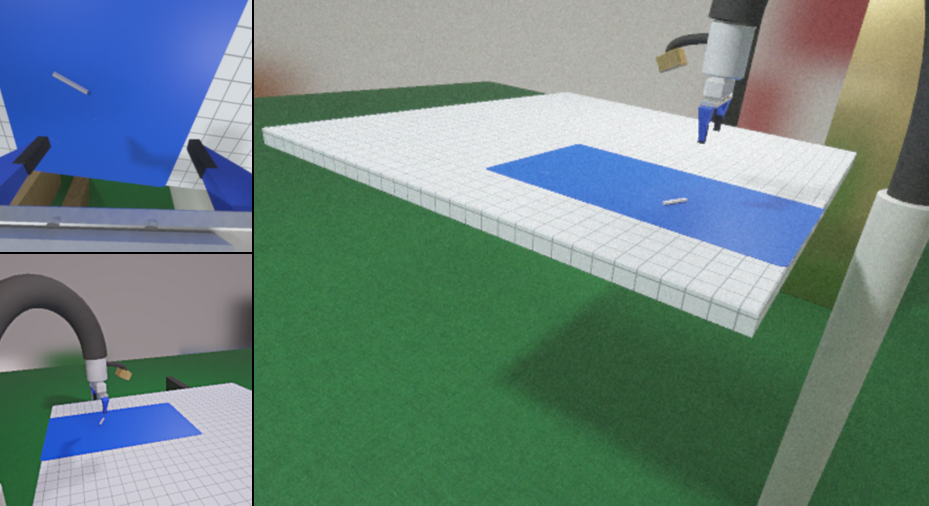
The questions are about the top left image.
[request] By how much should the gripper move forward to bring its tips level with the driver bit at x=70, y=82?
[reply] about 8.2 centimeters
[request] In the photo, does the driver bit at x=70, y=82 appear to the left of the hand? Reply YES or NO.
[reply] YES
